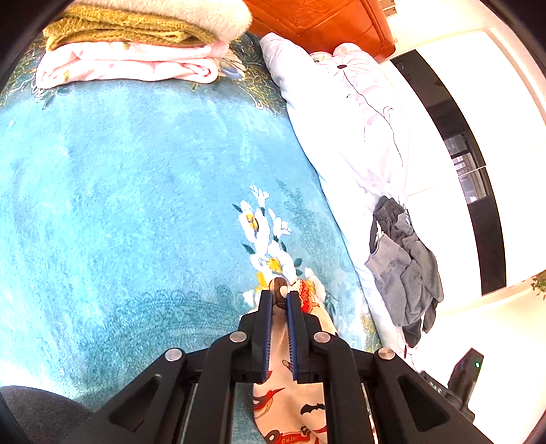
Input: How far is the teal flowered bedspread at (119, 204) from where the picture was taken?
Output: Roughly 15.8 cm.
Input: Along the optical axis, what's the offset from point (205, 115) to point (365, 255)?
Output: I'd say 18.0 cm.
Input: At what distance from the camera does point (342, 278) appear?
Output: Looks like 41.0 cm.
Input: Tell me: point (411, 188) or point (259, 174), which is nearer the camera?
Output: Point (259, 174), it seems.
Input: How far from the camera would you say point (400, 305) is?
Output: 44.7 cm or so.
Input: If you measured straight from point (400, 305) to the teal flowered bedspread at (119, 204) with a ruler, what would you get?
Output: It's about 58.4 cm.
